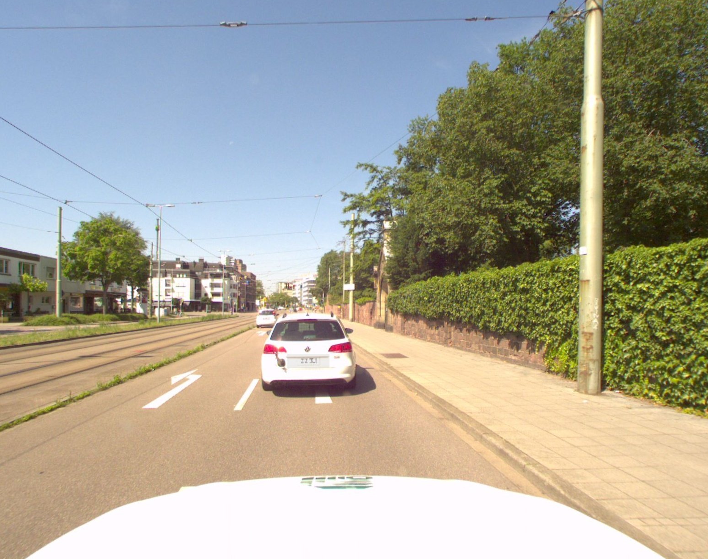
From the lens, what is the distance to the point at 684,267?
241 inches

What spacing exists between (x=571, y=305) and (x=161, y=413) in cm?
730

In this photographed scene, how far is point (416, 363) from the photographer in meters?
11.1

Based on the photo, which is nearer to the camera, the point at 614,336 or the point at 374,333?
the point at 614,336

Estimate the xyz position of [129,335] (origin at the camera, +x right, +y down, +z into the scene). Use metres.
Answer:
(-11.95, 2.97, 22.80)

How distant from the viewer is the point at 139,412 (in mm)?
6211

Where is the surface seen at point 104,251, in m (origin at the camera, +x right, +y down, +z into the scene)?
(-25.88, -2.80, 44.92)

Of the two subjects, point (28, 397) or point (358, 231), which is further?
point (358, 231)

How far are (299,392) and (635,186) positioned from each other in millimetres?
14237

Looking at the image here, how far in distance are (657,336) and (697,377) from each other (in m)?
0.77

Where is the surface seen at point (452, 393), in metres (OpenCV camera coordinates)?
(1.58, 1.83, 7.18)

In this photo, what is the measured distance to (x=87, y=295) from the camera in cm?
6238

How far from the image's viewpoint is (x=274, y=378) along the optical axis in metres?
6.91

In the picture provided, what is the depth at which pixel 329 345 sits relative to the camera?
7.46m

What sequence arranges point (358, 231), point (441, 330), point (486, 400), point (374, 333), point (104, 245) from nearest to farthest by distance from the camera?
point (486, 400)
point (441, 330)
point (374, 333)
point (358, 231)
point (104, 245)

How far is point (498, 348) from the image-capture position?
11.9m

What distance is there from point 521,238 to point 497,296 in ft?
38.1

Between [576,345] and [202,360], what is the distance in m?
9.86

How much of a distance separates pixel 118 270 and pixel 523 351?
160 ft

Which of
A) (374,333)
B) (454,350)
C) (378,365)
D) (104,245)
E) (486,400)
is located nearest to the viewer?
(486,400)

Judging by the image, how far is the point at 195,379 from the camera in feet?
31.4

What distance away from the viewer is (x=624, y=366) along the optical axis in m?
7.19
